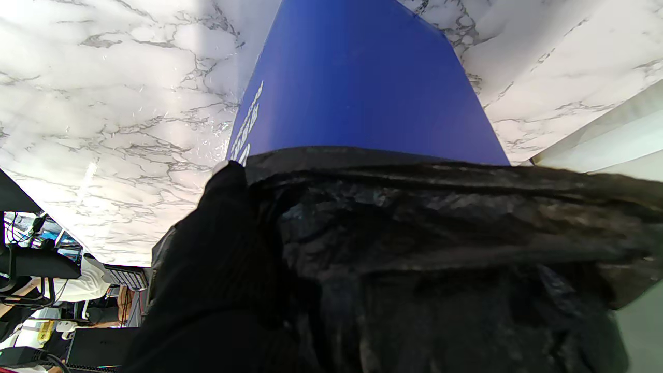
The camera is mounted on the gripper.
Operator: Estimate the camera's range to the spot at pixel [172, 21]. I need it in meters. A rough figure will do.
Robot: 0.23 m.
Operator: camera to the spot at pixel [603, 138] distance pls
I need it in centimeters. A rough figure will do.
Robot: 43 cm.
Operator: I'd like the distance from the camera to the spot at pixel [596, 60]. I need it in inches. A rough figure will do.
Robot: 10 in.
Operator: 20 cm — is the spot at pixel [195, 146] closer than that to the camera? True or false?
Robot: False.
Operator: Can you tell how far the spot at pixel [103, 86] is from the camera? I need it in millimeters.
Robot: 280 mm.
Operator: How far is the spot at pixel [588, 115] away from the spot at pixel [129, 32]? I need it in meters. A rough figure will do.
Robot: 0.48 m.
